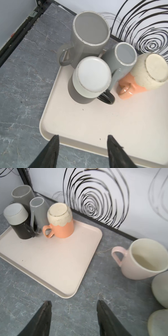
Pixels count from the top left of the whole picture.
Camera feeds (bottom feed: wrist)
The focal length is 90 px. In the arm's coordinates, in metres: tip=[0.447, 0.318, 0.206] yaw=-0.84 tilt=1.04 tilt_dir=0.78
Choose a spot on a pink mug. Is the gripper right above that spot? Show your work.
Pink mug: pixel (144, 257)
Spot straight below the gripper: (78, 311)
Offset right in the picture: about 0.184 m
Offset up in the picture: about 0.112 m
Picture right, in the arm's axes = (cos(yaw), sin(yaw)) = (cos(-0.84), sin(-0.84)) = (0.667, -0.745)
Picture up, in the arm's axes = (-sin(yaw), cos(yaw)) = (0.745, 0.667)
Move = offset right * picture right + offset up * picture up = 0.184 * (0.667, -0.745) + 0.112 * (0.745, 0.667) = (0.206, -0.062) m
New position = tip + move = (0.447, 0.318) + (0.206, -0.062) = (0.653, 0.256) m
Length of the move = sqrt(0.206^2 + (-0.062)^2) = 0.215 m
Lined up (within 0.02 m)? 0.215 >= 0.02, so no
